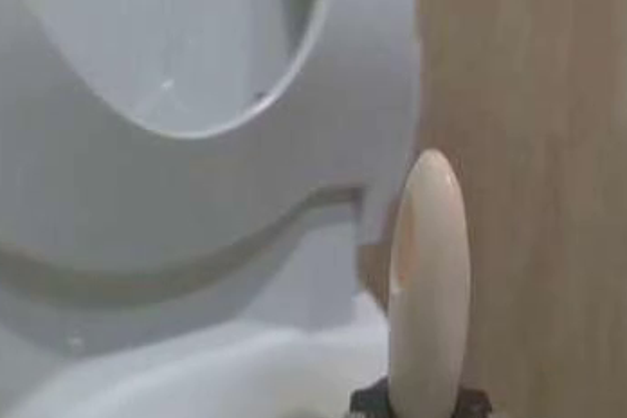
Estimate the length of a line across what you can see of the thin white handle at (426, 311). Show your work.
Real size ≈ 2.4 cm
Edge pixels: (388, 311), (469, 311)
Size in pixels = 469 - 388 = 81 px
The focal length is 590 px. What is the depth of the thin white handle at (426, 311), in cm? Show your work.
Depth = focal length * real size / size in pixels = 590 * 2.4 / 81 = 17.5 cm
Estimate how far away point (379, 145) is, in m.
0.455
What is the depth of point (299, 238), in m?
0.439
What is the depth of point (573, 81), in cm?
70.3
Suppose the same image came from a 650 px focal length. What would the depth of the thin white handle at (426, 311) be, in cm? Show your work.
Depth = focal length * real size / size in pixels = 650 * 2.4 / 81 = 19.3 cm
